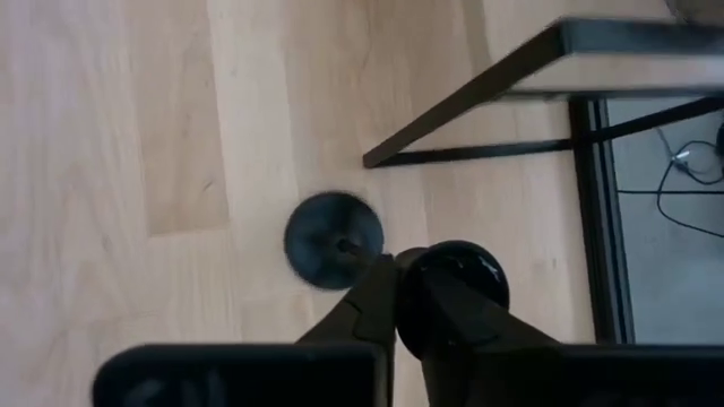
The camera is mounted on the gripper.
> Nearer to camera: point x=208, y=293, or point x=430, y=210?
Point x=208, y=293.
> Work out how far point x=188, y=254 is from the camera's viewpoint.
22.5 cm.
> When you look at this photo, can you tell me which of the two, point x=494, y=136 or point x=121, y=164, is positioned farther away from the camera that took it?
Point x=494, y=136.
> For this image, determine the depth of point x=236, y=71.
23.8 cm.
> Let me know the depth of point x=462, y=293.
7.7 cm.
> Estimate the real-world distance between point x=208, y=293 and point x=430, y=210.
16.4 cm.
